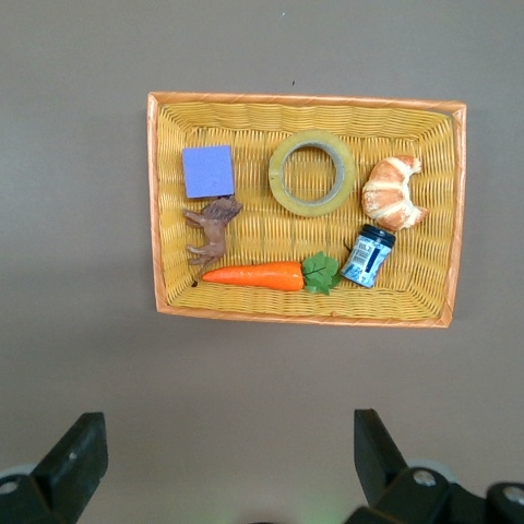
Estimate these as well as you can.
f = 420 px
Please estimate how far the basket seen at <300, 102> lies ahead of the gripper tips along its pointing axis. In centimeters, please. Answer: Moving straight along its axis, the tool tip reaches the level of the basket seen at <300, 102> after 37.6 centimeters.
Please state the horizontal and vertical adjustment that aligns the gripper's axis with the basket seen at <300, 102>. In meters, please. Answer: The sideways and vertical offset from the gripper's axis to the basket seen at <300, 102> is 0.065 meters right and 0.215 meters up.
